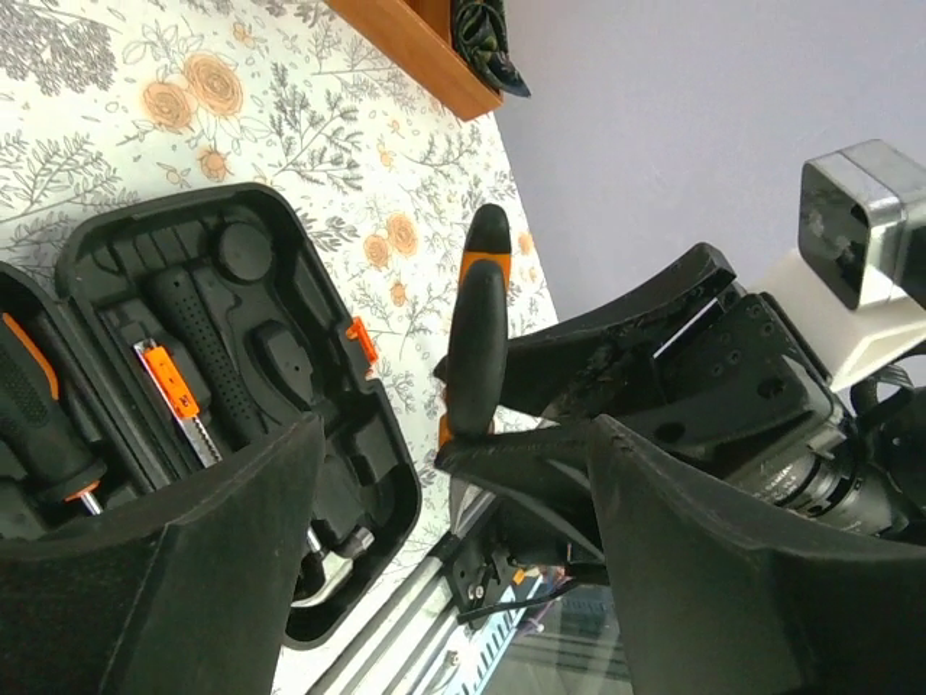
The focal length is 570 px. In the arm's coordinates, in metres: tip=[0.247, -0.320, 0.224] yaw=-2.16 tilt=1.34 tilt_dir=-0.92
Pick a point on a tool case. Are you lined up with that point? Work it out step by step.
Tool case: pixel (291, 313)
Where the gripper would land, going straight down: (121, 465)
Error right in the picture: about 0.093 m
Error up in the picture: about 0.106 m
Picture right, in the arm's axes = (cos(yaw), sin(yaw)) = (cos(-2.16), sin(-2.16)) = (-0.556, -0.831)
Picture up, in the arm's axes = (-sin(yaw), cos(yaw)) = (0.831, -0.556)
Move = error right * picture right + error up * picture up = 0.093 * (-0.556, -0.831) + 0.106 * (0.831, -0.556) = (0.036, -0.136) m
New position = tip + move = (0.247, -0.320) + (0.036, -0.136) = (0.283, -0.456) m
Distance to move = sqrt(0.036^2 + (-0.136)^2) = 0.141 m
Lined up (within 0.02 m)? 0.141 >= 0.02, so no
